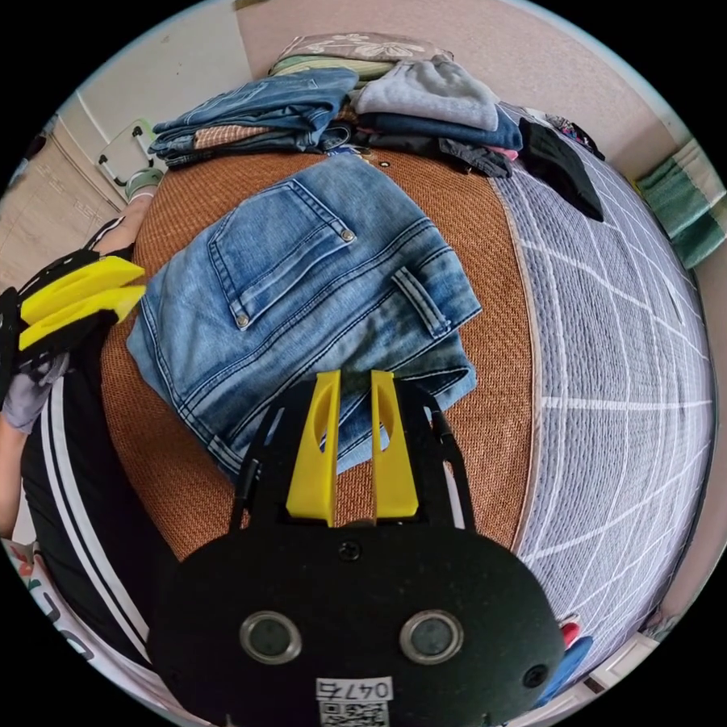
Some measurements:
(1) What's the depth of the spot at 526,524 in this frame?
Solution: Depth: 20.1 cm.
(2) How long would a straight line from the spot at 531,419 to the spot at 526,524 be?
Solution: About 14.5 cm, straight-line.
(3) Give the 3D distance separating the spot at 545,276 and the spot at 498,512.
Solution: I get 32.6 cm.
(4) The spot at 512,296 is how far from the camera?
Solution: Somewhere near 24.4 cm.
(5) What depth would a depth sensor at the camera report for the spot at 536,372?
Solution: Around 22.9 cm.
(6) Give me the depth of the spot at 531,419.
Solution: Depth: 22.4 cm.
